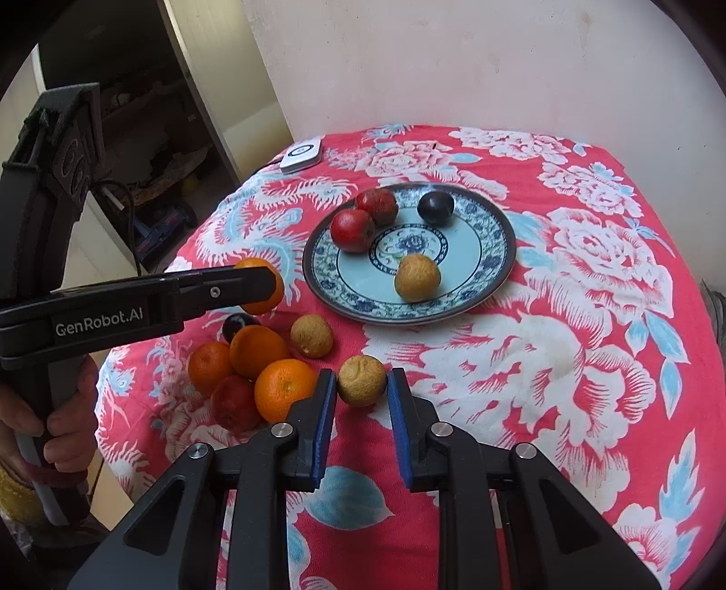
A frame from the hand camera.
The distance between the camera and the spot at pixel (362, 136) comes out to 38.6 cm.
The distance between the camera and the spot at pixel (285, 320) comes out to 18.1 cm.
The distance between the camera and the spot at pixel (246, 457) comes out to 6.3 cm.
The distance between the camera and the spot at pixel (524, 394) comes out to 11.4 cm.
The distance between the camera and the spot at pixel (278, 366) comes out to 12.4 cm.
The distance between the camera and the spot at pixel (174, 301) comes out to 8.2 cm.
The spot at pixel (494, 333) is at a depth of 13.9 cm.
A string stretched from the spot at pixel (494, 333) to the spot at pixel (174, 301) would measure 15.0 cm.
